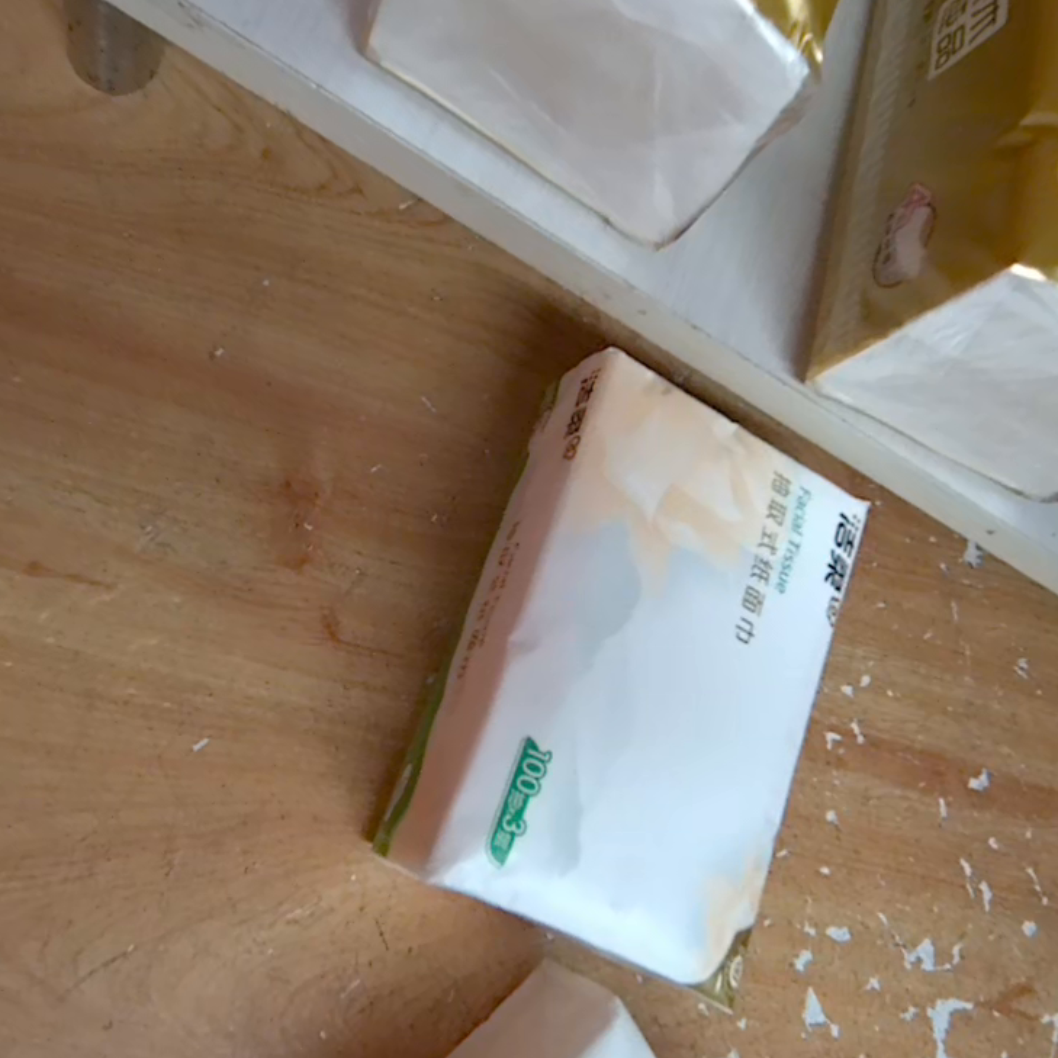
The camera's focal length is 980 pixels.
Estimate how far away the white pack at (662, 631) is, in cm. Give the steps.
Actual size ~ 12.9 cm
Edge pixels: (545, 925), (743, 429)
Size in the image = sqrt((743 - 545)**2 + (925 - 429)**2) = 534 px
Depth = focal length * actual size / size in the image = 980 * 12.9 / 534 = 23.7 cm
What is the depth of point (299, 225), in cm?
28.4
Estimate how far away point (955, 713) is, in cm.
34.1
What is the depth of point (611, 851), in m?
0.227
